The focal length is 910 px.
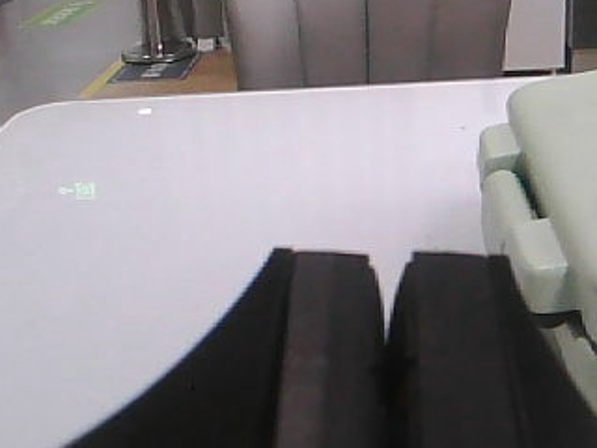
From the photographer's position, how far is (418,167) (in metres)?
0.721

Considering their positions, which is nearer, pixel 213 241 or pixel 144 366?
pixel 144 366

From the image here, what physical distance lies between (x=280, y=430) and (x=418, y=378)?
1.4 cm

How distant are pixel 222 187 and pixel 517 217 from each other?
0.322 m

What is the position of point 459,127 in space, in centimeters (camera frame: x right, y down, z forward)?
(14.2, -8.4, 79.6)

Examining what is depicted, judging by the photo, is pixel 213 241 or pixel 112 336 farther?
pixel 213 241

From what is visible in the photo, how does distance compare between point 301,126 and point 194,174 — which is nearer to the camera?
point 194,174

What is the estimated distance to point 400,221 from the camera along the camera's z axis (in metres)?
0.637

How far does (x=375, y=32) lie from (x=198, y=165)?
37.04 inches

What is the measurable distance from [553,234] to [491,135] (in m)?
0.131

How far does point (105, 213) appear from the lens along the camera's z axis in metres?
0.694

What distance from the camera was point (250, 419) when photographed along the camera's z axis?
8.1cm

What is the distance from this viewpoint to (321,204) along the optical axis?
2.213 ft

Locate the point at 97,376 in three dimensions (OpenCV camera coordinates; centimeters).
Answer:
(-10.2, 7.7, 50.3)

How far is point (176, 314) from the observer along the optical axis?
0.551m

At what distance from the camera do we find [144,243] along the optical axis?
64.0 centimetres

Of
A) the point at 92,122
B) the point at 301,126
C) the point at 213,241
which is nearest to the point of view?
the point at 213,241

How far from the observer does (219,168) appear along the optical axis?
2.483 feet

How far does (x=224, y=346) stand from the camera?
94 mm

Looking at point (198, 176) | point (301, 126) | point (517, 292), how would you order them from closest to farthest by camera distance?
point (517, 292), point (198, 176), point (301, 126)

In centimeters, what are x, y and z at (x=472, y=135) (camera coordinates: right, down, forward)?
(14.9, -7.5, 77.4)

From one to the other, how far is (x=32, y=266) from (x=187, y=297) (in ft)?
0.398
